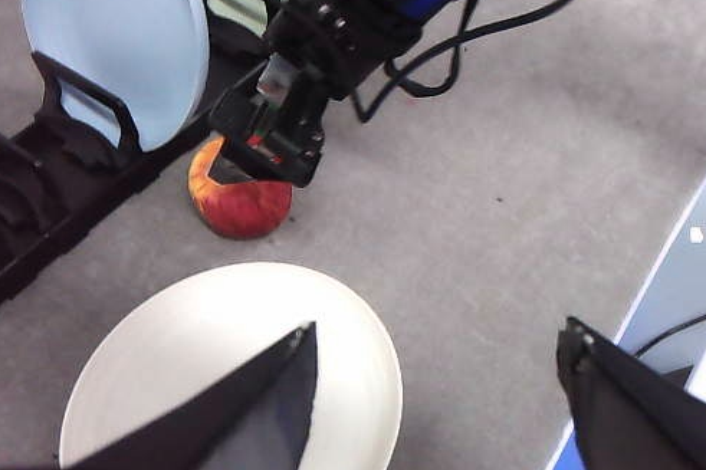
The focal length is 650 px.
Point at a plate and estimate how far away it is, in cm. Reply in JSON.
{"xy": [111, 3], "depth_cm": 50.5}
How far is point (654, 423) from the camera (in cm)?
9.0
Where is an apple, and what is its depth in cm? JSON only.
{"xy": [249, 209], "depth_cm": 46.4}
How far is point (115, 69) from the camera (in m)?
0.519
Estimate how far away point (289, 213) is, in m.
0.517
